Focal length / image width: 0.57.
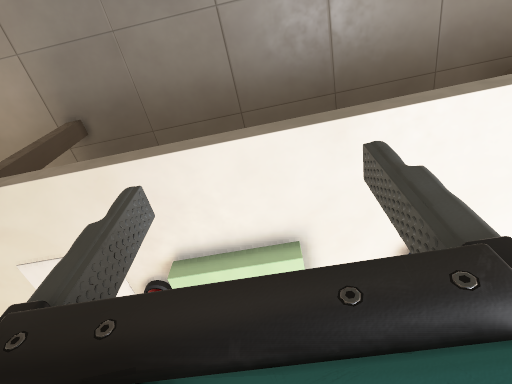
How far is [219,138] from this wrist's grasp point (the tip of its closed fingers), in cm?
48.0

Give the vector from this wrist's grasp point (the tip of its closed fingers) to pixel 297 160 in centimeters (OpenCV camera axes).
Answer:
(8.7, -5.9, 46.0)

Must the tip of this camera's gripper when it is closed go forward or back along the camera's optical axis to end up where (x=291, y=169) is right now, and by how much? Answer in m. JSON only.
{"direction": "forward", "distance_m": 0.471}

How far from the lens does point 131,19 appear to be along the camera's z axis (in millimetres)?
1107

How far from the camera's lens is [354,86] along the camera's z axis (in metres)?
1.233

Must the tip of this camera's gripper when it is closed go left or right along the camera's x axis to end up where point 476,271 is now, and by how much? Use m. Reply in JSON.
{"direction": "right", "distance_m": 0.043}

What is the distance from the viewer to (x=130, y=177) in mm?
631

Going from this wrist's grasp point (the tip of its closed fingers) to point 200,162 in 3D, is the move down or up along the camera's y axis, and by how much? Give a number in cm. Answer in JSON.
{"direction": "up", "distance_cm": 5.5}

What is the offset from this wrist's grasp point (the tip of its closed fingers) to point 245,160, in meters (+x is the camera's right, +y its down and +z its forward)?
(-0.019, -0.059, 0.460)

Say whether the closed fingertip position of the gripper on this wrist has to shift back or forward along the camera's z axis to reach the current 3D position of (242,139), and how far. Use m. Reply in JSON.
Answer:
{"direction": "forward", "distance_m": 0.437}

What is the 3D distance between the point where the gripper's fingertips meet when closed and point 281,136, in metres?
0.449

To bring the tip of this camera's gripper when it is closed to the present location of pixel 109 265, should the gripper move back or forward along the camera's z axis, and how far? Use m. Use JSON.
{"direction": "back", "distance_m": 0.036}

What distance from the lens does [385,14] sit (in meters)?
1.103

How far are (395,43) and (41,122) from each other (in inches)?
58.99

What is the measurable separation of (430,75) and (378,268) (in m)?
1.423

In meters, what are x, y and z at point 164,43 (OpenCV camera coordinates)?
(-0.350, -0.568, 1.148)

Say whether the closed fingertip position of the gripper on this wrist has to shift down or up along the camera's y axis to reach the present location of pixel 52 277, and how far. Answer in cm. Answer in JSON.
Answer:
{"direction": "down", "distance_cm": 3.4}

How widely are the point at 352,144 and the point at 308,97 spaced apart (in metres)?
0.725

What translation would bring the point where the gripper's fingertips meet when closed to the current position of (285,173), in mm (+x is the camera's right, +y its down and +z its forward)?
(64, -34, 476)

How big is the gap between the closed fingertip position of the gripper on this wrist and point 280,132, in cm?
44.6
